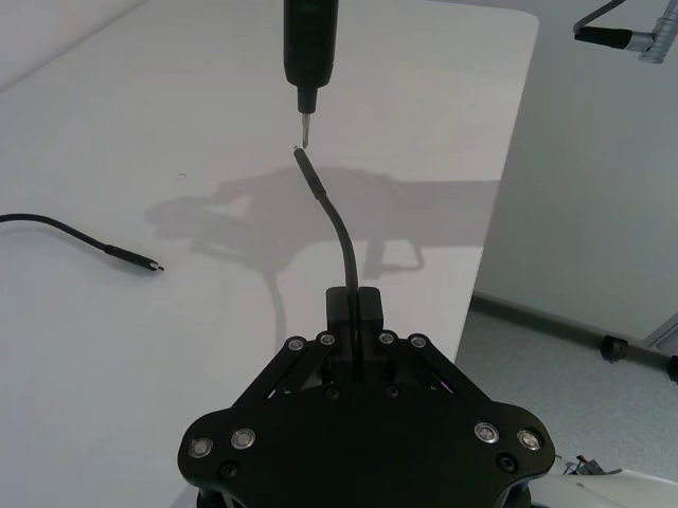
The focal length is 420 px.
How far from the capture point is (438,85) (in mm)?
405

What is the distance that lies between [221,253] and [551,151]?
2.378 feet

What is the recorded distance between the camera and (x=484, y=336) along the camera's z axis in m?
1.14

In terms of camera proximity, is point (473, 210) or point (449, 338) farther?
point (473, 210)

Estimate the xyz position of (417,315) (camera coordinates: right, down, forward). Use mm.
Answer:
(47, 36, 248)

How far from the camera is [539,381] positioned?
1057 mm

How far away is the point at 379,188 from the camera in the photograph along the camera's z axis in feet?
1.05

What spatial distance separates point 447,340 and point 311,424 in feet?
0.48

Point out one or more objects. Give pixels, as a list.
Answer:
- cable (337,227)

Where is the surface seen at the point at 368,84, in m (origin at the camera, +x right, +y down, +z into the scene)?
(0.030, -0.172, 0.416)

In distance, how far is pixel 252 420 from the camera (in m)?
0.11

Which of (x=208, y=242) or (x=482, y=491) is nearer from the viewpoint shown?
(x=482, y=491)

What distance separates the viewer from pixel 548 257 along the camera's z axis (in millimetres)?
975

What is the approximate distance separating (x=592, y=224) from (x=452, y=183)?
0.71m

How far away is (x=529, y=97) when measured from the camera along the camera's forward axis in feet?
2.41

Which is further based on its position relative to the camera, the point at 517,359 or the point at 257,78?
the point at 517,359

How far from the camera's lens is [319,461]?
98mm

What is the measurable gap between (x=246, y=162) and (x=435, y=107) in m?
0.18
